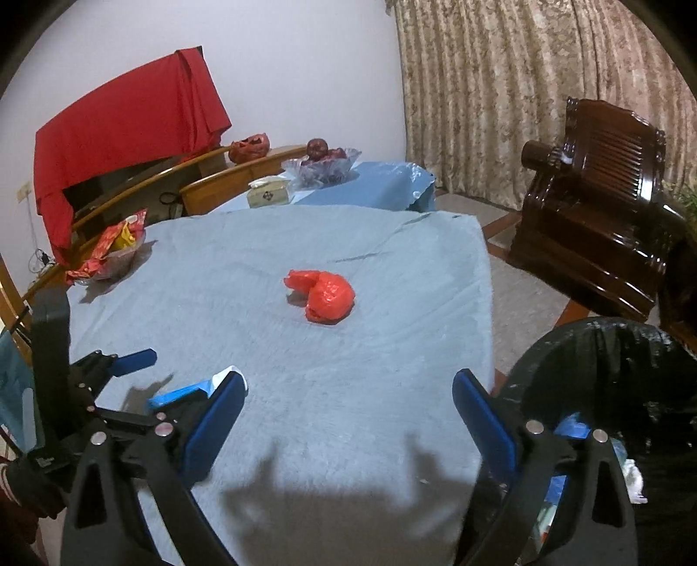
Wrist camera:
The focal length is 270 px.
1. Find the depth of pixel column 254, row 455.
The range from the camera to pixel column 254, row 455 is 18.0 cm.
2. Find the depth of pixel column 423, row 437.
The range from the camera to pixel column 423, row 437 is 16.8 cm.
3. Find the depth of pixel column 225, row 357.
The range from the camera to pixel column 225, row 357 is 27.2 cm.
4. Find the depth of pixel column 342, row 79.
The range from the camera to pixel column 342, row 79 is 161.3 cm.
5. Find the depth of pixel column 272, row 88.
The range from the camera to pixel column 272, row 88 is 138.4 cm.
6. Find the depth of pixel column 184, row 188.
The range from the camera to pixel column 184, row 188 is 111.0 cm.
